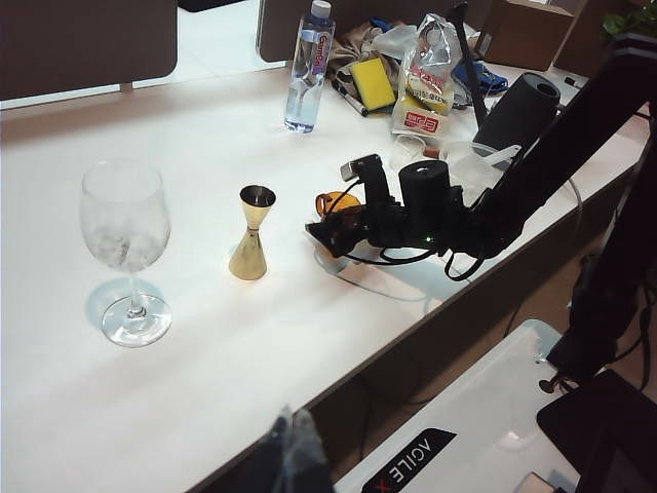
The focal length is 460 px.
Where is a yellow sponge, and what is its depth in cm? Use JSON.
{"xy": [371, 79], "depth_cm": 103.4}
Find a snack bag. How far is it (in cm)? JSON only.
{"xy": [425, 97], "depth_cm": 98.1}
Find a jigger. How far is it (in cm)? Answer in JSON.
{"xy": [247, 266], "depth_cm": 61.9}
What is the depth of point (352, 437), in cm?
125.0
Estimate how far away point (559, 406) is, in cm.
58.6
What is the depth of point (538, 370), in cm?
63.1
